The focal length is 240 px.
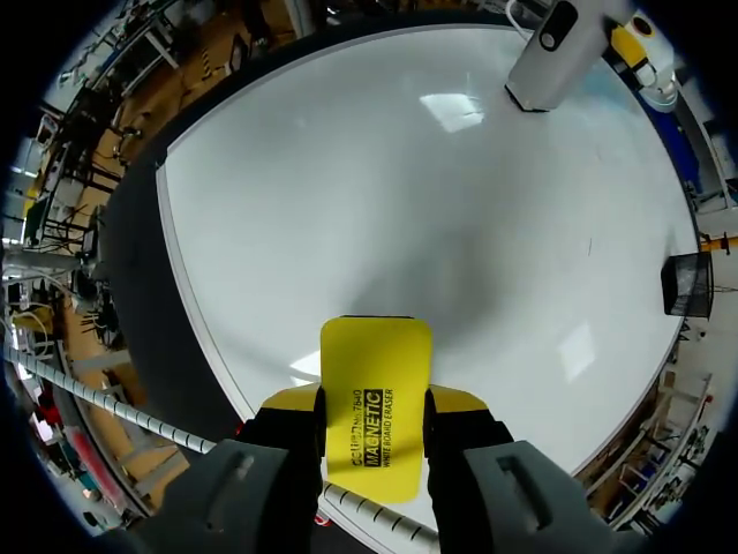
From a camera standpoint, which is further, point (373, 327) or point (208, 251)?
point (208, 251)

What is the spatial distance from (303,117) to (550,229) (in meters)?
0.228

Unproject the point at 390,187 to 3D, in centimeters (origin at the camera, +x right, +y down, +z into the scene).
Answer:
(1.1, -6.7, 16.3)

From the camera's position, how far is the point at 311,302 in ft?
0.534

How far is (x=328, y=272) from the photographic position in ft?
0.535

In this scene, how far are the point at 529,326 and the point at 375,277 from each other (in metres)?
0.125

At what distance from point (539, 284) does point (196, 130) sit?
362 millimetres

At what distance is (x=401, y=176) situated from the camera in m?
0.163

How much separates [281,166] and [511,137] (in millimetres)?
197

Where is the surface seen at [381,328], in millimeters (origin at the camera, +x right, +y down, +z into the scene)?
(3, 19, 99)

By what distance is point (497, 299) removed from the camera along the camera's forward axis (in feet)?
0.523

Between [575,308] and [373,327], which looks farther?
[575,308]

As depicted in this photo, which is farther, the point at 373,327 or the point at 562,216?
the point at 562,216

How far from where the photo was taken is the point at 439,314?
16.0 cm

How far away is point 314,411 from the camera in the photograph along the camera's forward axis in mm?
81

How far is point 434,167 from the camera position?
0.534ft

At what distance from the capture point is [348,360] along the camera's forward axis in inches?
3.82
